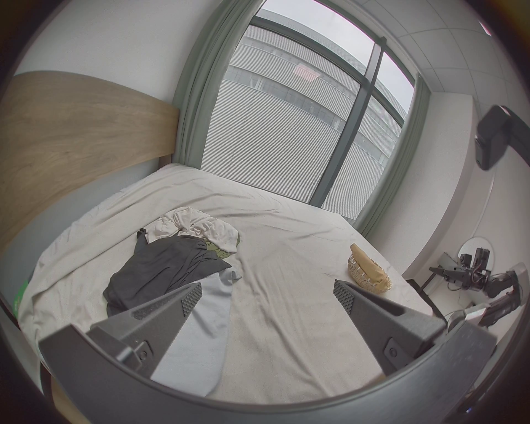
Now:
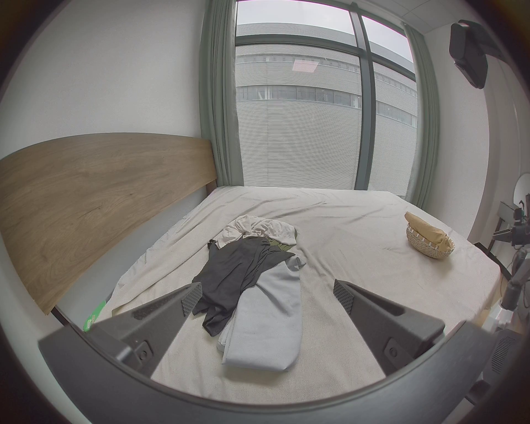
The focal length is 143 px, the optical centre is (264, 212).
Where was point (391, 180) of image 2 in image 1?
[345, 205]
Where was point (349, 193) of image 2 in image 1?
[303, 207]
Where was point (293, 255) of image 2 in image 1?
[229, 267]
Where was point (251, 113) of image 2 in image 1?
[234, 97]
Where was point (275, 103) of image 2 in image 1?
[262, 96]
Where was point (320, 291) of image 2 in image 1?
[251, 312]
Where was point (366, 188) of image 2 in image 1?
[320, 206]
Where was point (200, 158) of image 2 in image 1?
[161, 126]
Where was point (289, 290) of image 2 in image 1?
[217, 308]
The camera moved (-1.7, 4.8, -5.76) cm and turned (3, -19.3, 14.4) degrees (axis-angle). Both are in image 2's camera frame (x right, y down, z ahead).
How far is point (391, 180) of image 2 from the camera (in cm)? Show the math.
Match in image 1: (345, 205)
Lens distortion: too large to triangulate
Estimated depth ≈ 133.2 cm
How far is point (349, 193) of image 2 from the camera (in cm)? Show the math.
Match in image 1: (303, 207)
Lens distortion: too large to triangulate
Estimated depth ≈ 122.5 cm
